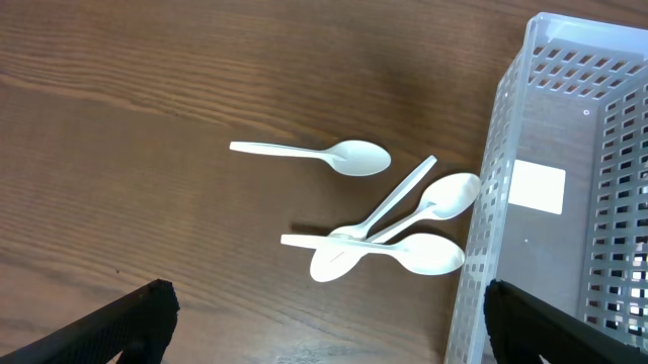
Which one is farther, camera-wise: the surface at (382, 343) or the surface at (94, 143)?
The surface at (94, 143)
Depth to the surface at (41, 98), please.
About 0.382 m
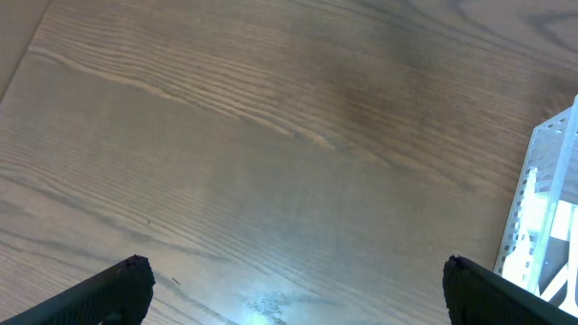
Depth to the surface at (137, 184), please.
About 0.435 m
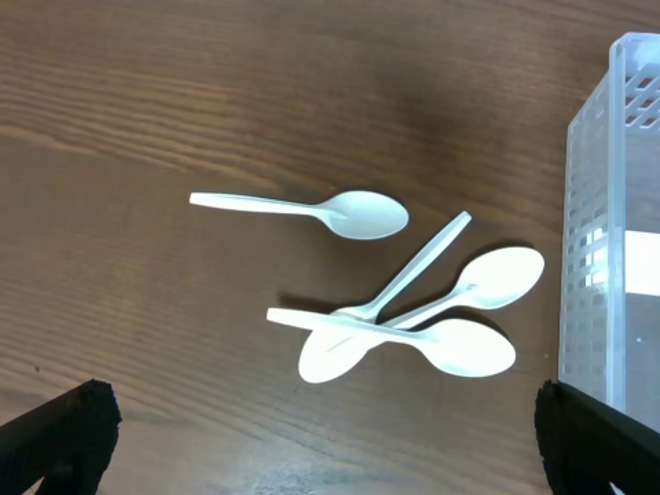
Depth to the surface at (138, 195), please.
About 0.352 m
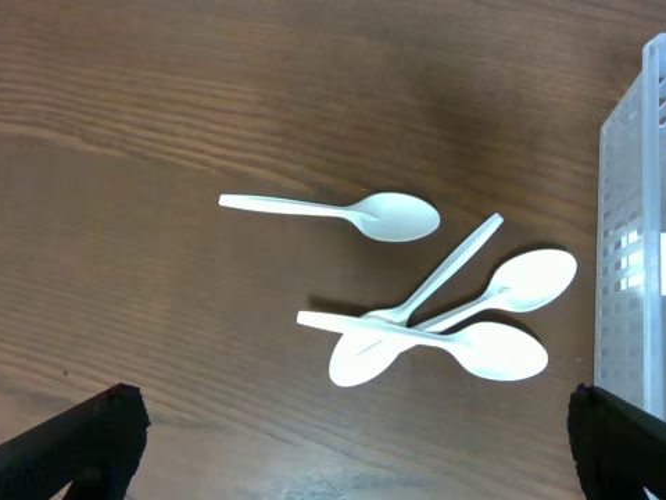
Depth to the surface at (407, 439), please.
About 0.301 m
